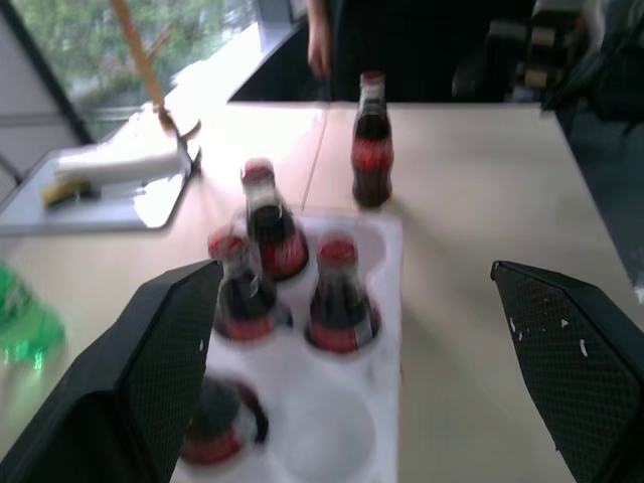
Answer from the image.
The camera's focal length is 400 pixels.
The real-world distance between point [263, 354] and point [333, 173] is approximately 36 cm.
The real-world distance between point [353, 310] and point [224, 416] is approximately 11 cm.
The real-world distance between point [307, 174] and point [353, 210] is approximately 11 cm.
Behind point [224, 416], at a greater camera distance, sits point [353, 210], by 29 cm.
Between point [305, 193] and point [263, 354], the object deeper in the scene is point [305, 193].
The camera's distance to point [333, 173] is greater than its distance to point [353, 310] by 32 cm.
